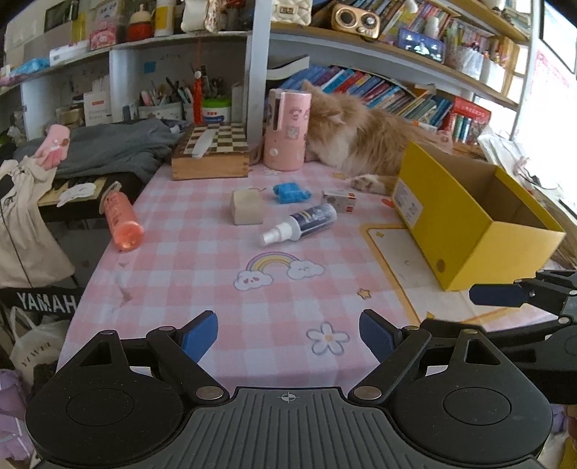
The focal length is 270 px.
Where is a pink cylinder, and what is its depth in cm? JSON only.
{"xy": [286, 130], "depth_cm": 47.3}
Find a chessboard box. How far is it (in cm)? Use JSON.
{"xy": [213, 149], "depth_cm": 46.4}
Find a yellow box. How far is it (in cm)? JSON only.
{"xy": [468, 231], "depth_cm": 25.8}
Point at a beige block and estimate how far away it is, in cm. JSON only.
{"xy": [246, 206], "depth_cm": 35.5}
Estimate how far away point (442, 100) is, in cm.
70.2
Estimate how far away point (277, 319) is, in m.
0.25
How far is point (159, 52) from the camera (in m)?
0.65
